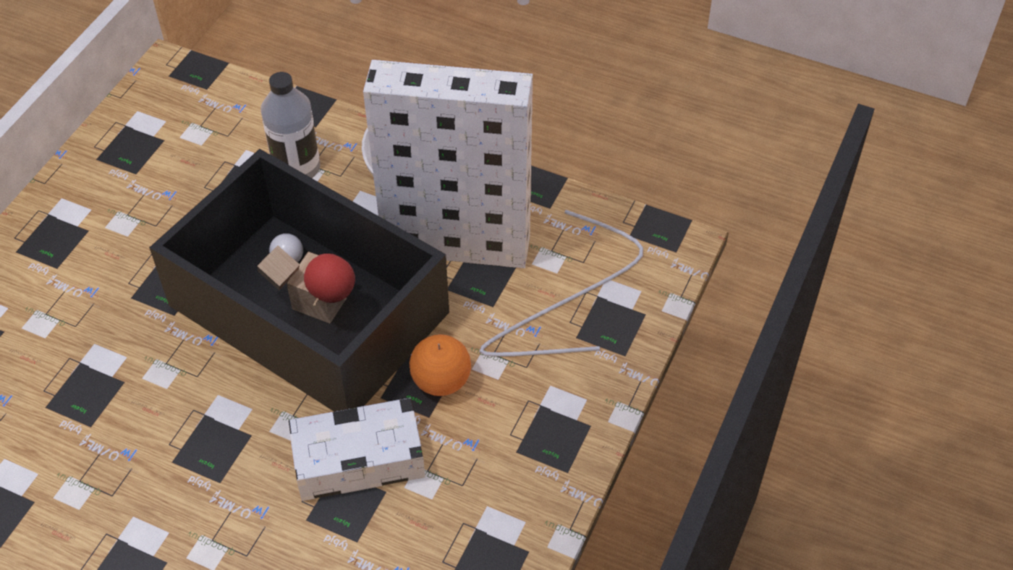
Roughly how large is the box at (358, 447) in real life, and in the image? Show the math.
Physical size ≈ 14.5 cm
Edges: (293, 460), (419, 437)
Size in the image = sqrt((419 - 293)^2 + (460 - 437)^2) = 128 px
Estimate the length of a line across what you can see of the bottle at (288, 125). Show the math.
Physical size ≈ 6.3 cm
Edges: (264, 130), (312, 121)
Size in the image = sqrt((312 - 264)^2 + (130 - 121)^2) = 49 px
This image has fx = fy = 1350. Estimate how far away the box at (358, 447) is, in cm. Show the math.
Distance = focal length * physical size / size in the image = 1350 * 14.5 / 128 = 152.9 cm
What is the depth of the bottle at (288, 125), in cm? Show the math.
Distance = focal length * physical size / size in the image = 1350 * 6.3 / 49 = 173.6 cm
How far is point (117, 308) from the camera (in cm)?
173.5
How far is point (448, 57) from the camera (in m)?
2.96
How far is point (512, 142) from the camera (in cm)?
158.4
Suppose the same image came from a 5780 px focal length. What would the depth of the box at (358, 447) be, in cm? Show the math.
Distance = focal length * physical size / size in the image = 5780 * 14.5 / 128 = 654.8 cm
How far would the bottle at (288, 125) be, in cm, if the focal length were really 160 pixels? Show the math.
Distance = focal length * physical size / size in the image = 160 * 6.3 / 49 = 20.6 cm
